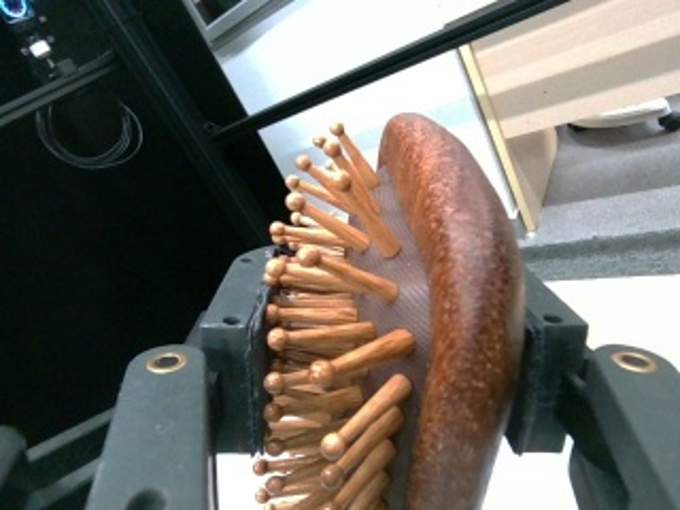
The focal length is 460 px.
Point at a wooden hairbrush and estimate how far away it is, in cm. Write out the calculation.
Location: (396, 307)
Edge pixels: (267, 308), (522, 320)
Size in pixels = √((522 − 267)² + (320 − 308)²) = 255 px
Physical size ≈ 4.8 cm
Depth = focal length × physical size ÷ size in pixels = 460 × 4.8 ÷ 255 = 8.7 cm
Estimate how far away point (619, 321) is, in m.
0.31
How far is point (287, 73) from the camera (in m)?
1.41
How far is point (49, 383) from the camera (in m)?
1.18
